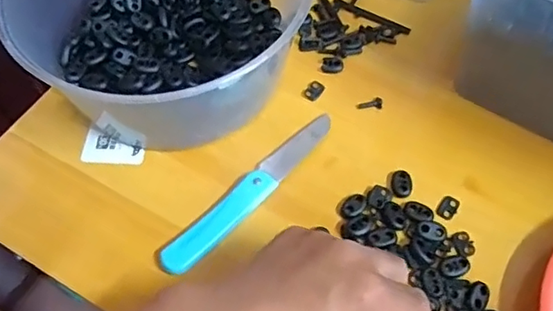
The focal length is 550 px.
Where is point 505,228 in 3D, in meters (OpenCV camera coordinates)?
(0.164, 0.052, 0.395)

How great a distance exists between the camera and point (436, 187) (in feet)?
1.355

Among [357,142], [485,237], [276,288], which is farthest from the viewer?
[357,142]

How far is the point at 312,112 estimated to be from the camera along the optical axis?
0.450m

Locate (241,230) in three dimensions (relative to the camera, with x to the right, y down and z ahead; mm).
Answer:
(-25, 54, 395)

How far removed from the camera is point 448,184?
1.359 ft

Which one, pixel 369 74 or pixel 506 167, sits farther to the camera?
pixel 369 74

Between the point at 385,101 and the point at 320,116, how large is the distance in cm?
5.7

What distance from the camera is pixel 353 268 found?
11.71 inches

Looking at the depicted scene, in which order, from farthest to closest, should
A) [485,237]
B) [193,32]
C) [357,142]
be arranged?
[193,32]
[357,142]
[485,237]

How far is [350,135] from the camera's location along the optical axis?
438 mm

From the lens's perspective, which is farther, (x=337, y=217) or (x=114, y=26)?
(x=114, y=26)

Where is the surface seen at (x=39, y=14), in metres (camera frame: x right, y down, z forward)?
(-0.187, -0.111, 0.436)

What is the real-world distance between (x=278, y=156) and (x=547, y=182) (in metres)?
0.204

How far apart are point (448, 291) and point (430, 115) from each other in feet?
0.484

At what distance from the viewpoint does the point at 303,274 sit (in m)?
0.295

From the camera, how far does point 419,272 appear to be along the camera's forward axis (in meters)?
0.377

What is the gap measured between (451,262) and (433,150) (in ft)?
0.302

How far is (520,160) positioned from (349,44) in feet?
0.558

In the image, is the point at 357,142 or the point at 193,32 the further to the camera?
the point at 193,32

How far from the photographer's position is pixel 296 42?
0.485 m

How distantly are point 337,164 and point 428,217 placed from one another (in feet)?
0.254

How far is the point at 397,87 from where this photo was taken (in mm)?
464
